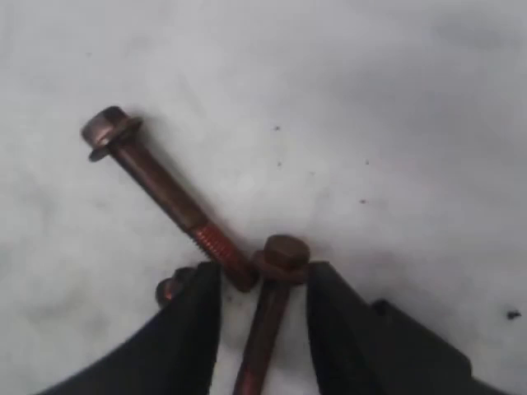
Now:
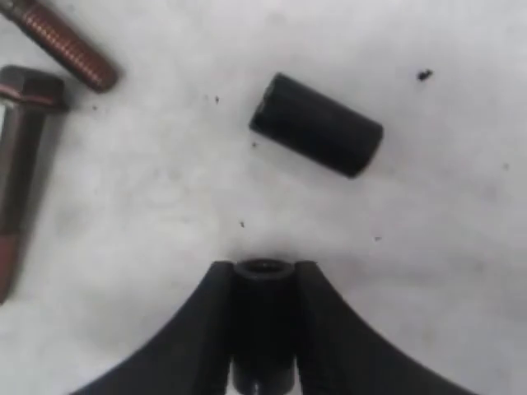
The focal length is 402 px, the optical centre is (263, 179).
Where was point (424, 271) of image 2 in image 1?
out of view
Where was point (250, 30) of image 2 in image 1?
[378, 254]
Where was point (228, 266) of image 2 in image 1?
on the gripper
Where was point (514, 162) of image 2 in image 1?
out of view
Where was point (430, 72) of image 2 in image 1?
out of view
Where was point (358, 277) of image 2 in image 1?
out of view
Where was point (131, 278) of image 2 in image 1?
out of view
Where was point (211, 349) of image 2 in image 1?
on the gripper
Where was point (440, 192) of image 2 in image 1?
out of view
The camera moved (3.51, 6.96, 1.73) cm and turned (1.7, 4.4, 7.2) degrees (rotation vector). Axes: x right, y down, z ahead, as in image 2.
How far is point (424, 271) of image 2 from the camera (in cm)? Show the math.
In image 1: out of view, so can't triangulate
Depth by eye ≈ 13.5 cm
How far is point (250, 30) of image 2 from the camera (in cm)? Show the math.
In image 1: (378, 254)
Lens distortion: small
With the camera's turn undone = (378, 254) rotated by (-1.7, -4.4, -7.2) degrees = (355, 252)
Parallax in y = 252 - 30 = 222 px
Pixels from centre = 252 - 179 = 73 px
Depth = (focal length × move down - pixels from centre × move ahead) / parallax = (402 × 6.96 - 73 × 1.73) / 222 = (2797.92 - 126.29) / 222 = 2671.63 / 222 = 12.0 cm
